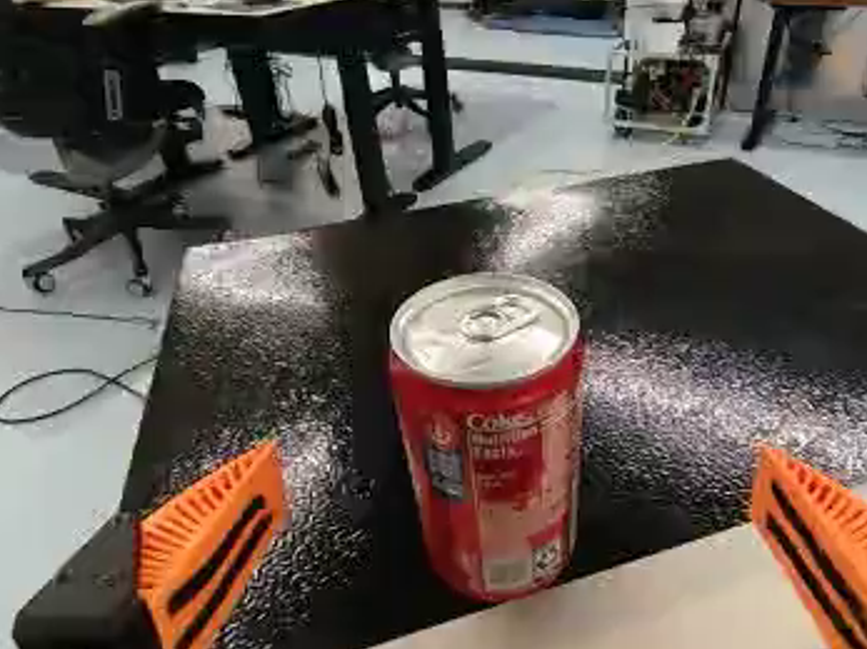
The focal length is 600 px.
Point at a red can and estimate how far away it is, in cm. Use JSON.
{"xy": [493, 473], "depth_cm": 16.9}
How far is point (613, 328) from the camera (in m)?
0.34
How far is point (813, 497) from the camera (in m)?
0.15
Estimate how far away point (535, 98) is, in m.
3.59
